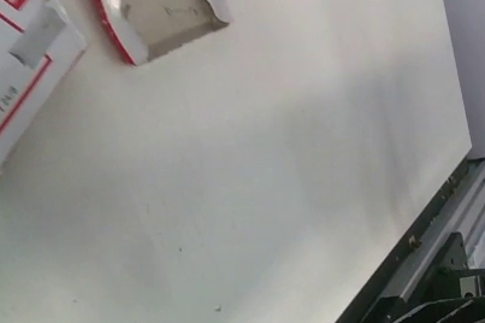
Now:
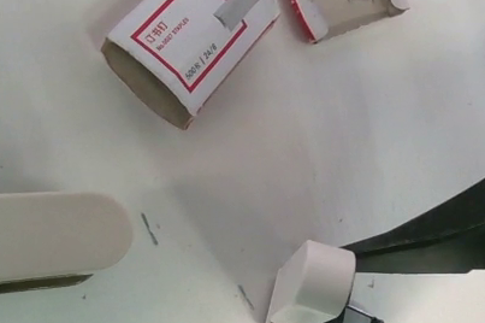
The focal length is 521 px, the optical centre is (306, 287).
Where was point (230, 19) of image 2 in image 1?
[30, 56]
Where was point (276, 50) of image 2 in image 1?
[92, 77]
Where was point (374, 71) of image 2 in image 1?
[203, 88]
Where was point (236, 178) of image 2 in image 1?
[59, 226]
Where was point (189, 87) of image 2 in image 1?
out of view
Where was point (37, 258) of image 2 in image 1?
out of view
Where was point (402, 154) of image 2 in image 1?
[239, 171]
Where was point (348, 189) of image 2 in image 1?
[186, 216]
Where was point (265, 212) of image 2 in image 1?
[97, 257]
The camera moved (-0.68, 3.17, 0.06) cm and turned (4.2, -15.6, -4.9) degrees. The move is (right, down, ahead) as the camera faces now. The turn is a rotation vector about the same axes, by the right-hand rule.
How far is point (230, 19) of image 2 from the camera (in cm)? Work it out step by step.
Match in image 1: (30, 56)
Lens distortion: small
Without the rotation = (30, 56) rotated by (-4.2, 15.6, 4.9) degrees = (213, 105)
Parallax in y = 105 - 19 = 86 px
Pixels from centre = 105 - 287 = -182 px
Depth = (focal length × move down - pixels from centre × move ahead) / parallax = (521 × 3.17 - (-182) × 0.06) / 86 = (1651.57 - (-10.92)) / 86 = 1662.49 / 86 = 19.3 cm
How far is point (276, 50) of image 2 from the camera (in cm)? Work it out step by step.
Match in image 1: (92, 77)
Lens distortion: small
Without the rotation = (92, 77) rotated by (-4.2, 15.6, 4.9) degrees = (263, 122)
Parallax in y = 122 - 50 = 72 px
Pixels from centre = 122 - 287 = -165 px
Depth = (focal length × move down - pixels from centre × move ahead) / parallax = (521 × 3.17 - (-165) × 0.06) / 72 = (1651.57 - (-9.9)) / 72 = 1661.47 / 72 = 23.1 cm
